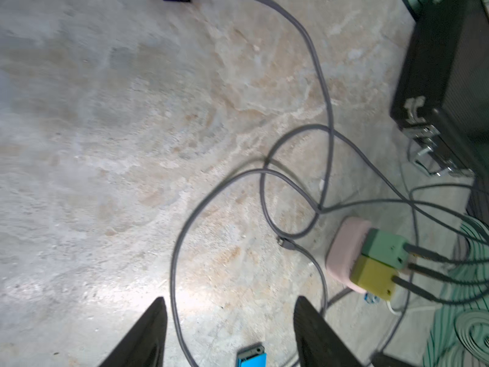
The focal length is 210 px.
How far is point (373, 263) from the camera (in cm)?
28.5
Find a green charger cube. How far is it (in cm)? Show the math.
Position in the image: (384, 243)
Endpoints: (381, 262), (392, 233)
Apparent span = sqrt((392 - 381)^2 + (262 - 233)^2) = 31 px
Real span ≈ 4.0 cm
Distance = focal length * real span / apparent span = 210 * 4.0 / 31 = 27.1 cm
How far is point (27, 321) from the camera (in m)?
0.169
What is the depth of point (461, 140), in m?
0.344
